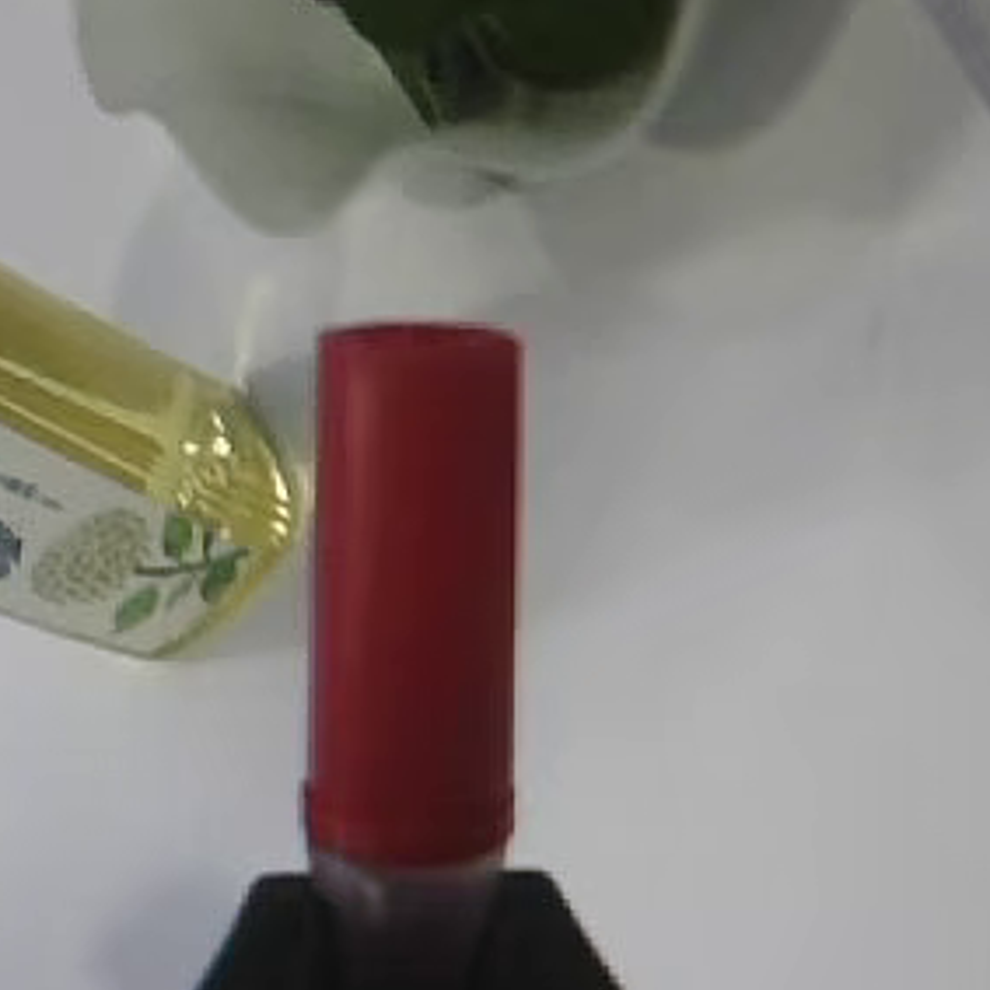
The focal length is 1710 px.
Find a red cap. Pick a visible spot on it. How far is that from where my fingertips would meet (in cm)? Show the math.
Where the fingertips would meet: at (392, 923), depth ≈ 12.1 cm
Red cap: at (414, 400), depth ≈ 9.8 cm
Ahead = object depth - fingertip depth = 9.8 - 12.1 = -2.3 cm
Right of the fingertips ≈ 0.1 cm
Down from the fingertips ≈ -3.5 cm
Total distance = sqrt(ahead^2 + right^2 + down^2) = sqrt((-2.3)^2 + 0.1^2 + (-3.5)^2) = 4.2 cm
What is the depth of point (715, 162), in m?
0.361
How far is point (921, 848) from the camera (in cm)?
30.0
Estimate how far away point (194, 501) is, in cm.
37.3
